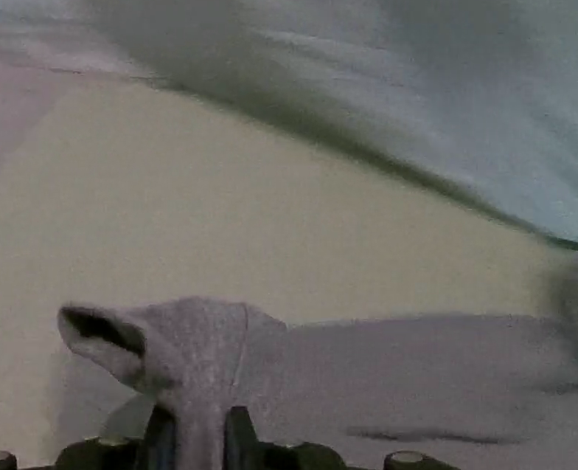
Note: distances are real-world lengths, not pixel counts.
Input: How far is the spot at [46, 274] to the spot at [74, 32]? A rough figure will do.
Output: The distance is about 26 cm.
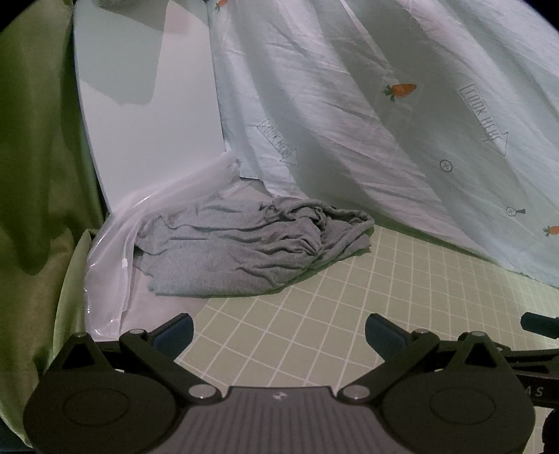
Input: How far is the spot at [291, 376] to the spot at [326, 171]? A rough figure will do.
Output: The distance is about 45 cm.
